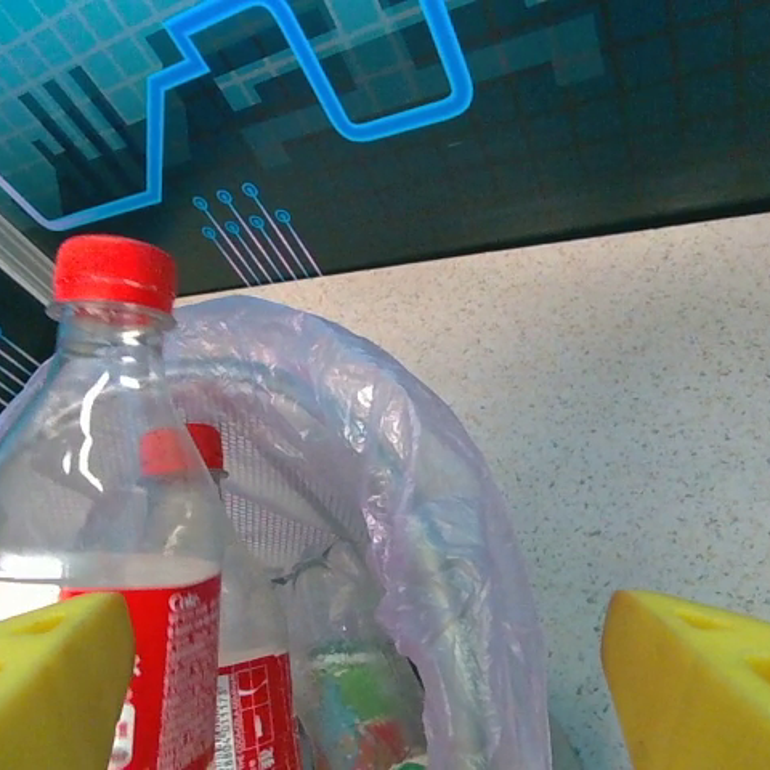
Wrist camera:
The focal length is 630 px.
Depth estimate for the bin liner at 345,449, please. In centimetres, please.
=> I'd estimate 16.1 centimetres.
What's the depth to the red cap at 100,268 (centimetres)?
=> I'd estimate 15.4 centimetres.
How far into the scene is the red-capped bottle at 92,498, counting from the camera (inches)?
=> About 5.7 inches from the camera.
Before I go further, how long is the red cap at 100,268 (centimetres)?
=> Around 3.0 centimetres long.
